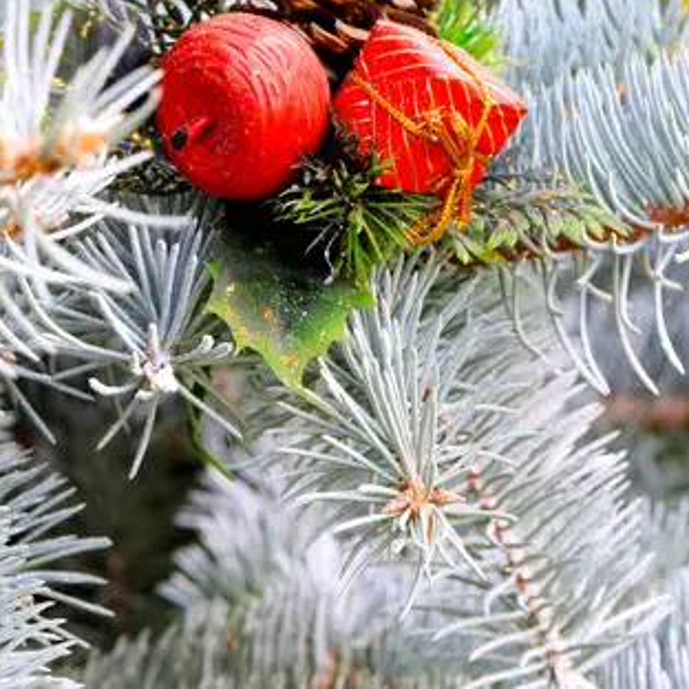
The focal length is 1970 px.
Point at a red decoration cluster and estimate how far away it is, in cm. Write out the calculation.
Position in the image: (290, 107)
Endpoints: (162, 93), (511, 129)
Apparent size = √((511 - 162)² + (129 - 93)²) = 351 px
Actual size ≈ 5.0 cm
Depth = focal length · actual size / apparent size = 1970 · 5.0 / 351 = 28.1 cm
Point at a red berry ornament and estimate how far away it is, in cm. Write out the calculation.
Position in the image: (427, 118)
Endpoints: (376, 25), (471, 217)
Apparent size = √((471 - 376)² + (217 - 25)²) = 214 px
Actual size ≈ 3.1 cm
Depth = focal length · actual size / apparent size = 1970 · 3.1 / 214 = 28.5 cm
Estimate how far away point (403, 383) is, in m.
0.284
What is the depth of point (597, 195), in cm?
28.9
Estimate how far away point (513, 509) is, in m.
0.304
